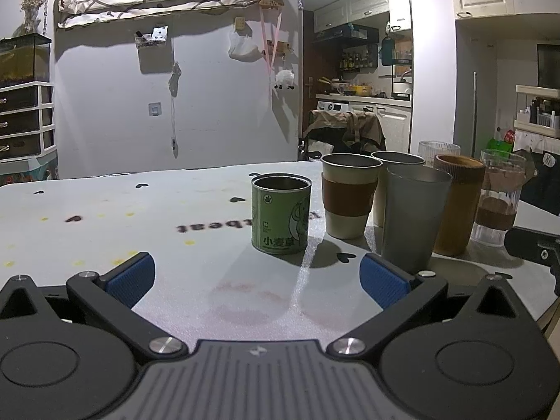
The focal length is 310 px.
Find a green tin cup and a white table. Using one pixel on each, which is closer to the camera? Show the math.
Green tin cup: at (281, 214), depth: about 34.2 cm
White table: at (92, 237), depth: about 38.1 cm
Comparison: 34.2 < 38.1
Closer: green tin cup
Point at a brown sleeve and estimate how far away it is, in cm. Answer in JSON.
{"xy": [496, 218], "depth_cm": 32.5}
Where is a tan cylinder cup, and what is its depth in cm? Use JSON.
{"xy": [458, 204], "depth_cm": 30.9}
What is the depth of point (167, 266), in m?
0.326
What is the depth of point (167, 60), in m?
1.180
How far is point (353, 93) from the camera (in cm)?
292.5
